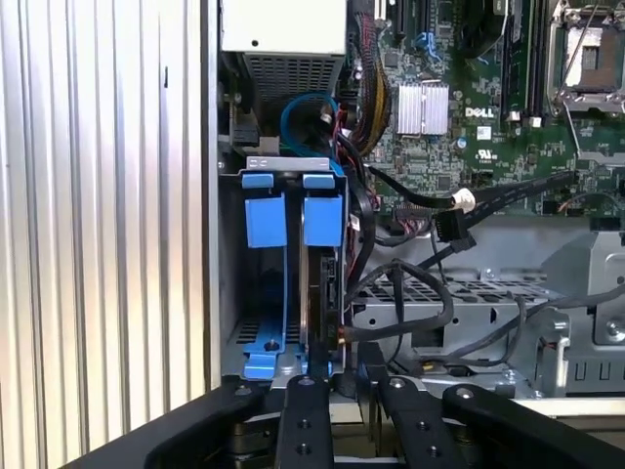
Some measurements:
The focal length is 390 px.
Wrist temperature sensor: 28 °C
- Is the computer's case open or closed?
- Open, with its insides exposed
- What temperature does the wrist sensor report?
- The wrist sensor reports 28 °C.
- What's nearer the camera in this picture, the perforated grey cage seen at x=468, y=293 or the surface at x=377, y=96?
- The surface at x=377, y=96.
- How far does the connector seen at x=451, y=227 lie from the point of view of this shot?
- 18 centimetres.
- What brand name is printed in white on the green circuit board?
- DELL
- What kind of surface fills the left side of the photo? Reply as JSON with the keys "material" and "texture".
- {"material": "metal", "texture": "ribbed"}
